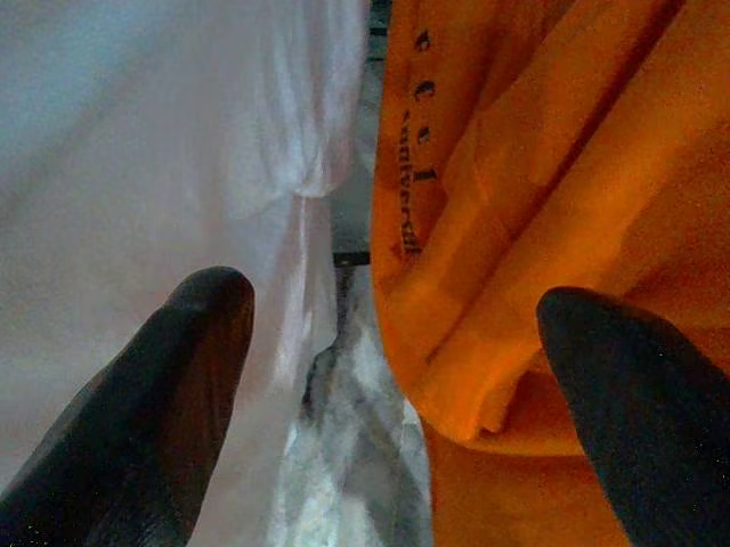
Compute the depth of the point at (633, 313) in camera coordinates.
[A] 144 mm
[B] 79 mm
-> [B]
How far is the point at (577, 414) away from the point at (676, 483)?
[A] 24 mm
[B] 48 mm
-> [A]
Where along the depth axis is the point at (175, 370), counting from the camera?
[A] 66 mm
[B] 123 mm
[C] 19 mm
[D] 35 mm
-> [A]
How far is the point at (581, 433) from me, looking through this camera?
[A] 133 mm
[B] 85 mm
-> [B]
